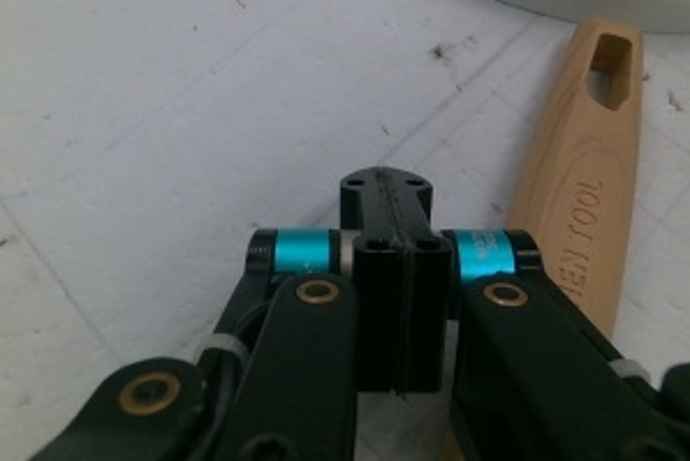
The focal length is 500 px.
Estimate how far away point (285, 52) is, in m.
0.14
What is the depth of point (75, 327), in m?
0.11
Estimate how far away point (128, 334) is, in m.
0.11
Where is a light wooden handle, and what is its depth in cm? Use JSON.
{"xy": [577, 181], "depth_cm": 10.6}
